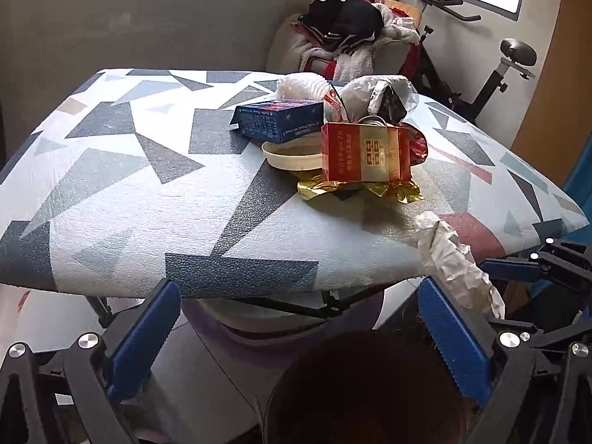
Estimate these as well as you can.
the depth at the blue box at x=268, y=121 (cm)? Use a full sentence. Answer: In this image, the depth of the blue box at x=268, y=121 is roughly 33.0 cm.
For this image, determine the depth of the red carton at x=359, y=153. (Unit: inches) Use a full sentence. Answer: The red carton at x=359, y=153 lies at roughly 10.8 in from the camera.
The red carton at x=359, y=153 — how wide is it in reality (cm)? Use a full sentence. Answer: Width-wise, the red carton at x=359, y=153 comes in at 5.5 cm.
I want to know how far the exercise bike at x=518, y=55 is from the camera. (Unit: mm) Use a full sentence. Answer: The estimated depth of the exercise bike at x=518, y=55 from the camera is 991 mm.
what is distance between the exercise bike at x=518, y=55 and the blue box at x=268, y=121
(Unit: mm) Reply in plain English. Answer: Straight-line distance, the exercise bike at x=518, y=55 to the blue box at x=268, y=121: 1398 mm.
